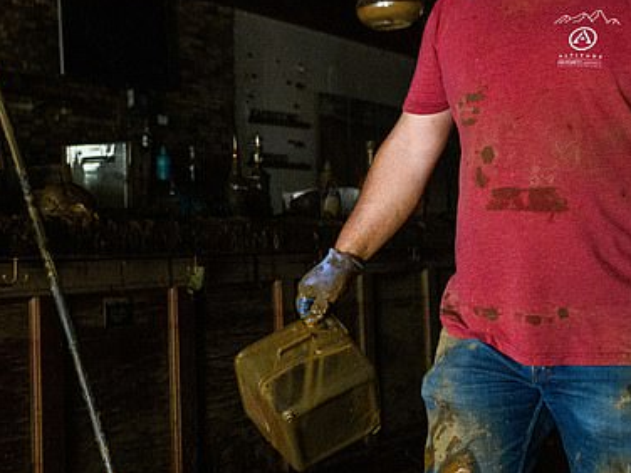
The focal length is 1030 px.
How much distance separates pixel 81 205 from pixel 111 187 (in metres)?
1.40

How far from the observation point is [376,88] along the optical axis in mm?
11336

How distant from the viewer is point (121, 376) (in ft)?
10.4

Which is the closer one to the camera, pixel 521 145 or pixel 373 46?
pixel 521 145

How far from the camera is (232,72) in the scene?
922cm

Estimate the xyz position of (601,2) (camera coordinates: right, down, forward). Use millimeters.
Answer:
(508, -421, 1954)

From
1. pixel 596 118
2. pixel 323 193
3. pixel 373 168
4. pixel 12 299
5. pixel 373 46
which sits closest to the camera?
pixel 596 118

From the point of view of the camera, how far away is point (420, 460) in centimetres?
481

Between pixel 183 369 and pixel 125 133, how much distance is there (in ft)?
15.9

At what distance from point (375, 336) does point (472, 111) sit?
99.2 inches

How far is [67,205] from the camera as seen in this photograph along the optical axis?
315cm

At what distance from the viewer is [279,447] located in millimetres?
2231

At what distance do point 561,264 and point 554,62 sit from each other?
0.37 m

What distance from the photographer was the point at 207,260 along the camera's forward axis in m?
3.57

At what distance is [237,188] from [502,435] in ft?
12.9

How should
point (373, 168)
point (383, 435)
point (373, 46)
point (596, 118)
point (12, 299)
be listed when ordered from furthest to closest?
point (373, 46) → point (383, 435) → point (12, 299) → point (373, 168) → point (596, 118)

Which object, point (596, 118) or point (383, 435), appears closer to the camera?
point (596, 118)

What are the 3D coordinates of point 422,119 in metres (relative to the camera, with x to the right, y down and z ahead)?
(0.22, -0.25, 2.24)

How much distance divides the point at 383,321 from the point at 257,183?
1.61m

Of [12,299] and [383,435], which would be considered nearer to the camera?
[12,299]

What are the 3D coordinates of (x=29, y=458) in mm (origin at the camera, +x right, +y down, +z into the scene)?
(-815, 634, 2827)

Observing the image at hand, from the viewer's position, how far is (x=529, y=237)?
197cm

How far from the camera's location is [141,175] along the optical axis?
4776mm
